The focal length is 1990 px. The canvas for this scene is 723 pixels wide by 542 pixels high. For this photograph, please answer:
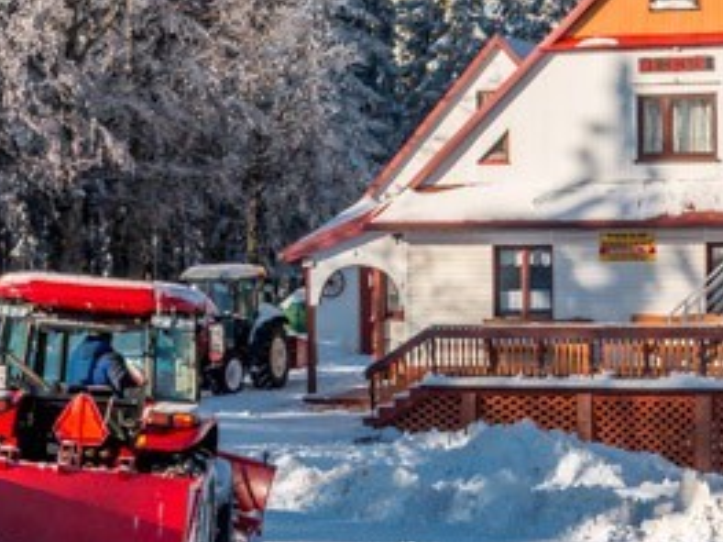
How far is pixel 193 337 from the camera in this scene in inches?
620

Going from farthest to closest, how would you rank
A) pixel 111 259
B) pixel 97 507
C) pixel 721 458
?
1. pixel 111 259
2. pixel 721 458
3. pixel 97 507

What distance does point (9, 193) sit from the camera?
54.6m

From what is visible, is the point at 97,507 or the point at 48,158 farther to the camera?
the point at 48,158

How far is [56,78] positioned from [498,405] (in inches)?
772

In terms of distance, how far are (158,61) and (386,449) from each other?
27.0 meters

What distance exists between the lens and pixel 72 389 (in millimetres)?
15676

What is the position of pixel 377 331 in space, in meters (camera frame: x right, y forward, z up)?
(0.42, 49.59, -1.51)

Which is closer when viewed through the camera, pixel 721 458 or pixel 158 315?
pixel 158 315

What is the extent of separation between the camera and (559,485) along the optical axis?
83.6ft

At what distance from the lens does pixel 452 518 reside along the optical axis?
2429cm

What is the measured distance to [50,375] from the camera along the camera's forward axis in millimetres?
15869

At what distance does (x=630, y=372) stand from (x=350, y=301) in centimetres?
2679

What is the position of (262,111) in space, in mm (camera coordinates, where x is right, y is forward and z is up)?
(-3033, 61491, 4908)

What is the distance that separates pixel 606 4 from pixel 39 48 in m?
15.8

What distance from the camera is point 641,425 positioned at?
3354 centimetres

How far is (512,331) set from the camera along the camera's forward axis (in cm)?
3399

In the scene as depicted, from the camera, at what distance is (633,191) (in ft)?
126

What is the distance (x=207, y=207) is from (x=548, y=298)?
22.3 metres

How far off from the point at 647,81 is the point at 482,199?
398cm

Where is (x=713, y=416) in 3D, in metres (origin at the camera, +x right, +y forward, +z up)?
(5.92, 33.15, -2.45)

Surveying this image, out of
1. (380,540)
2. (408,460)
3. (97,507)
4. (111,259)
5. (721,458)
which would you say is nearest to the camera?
(97,507)
